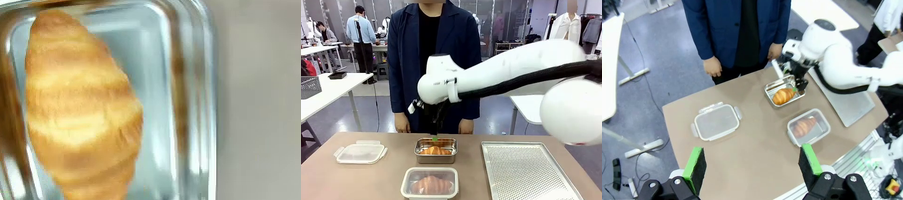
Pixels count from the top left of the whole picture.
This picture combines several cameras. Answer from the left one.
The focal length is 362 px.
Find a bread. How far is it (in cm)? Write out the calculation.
Pixel: (83, 114)
Edge pixels: (26, 121), (142, 121)
Size in the image = 142 - 26 = 116 px
Physical size ~ 6.7 cm
Depth = focal length * physical size / size in the image = 362 * 6.7 / 116 = 20.9 cm
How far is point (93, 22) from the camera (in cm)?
21.9
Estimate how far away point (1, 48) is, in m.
0.212
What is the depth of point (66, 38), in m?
0.193
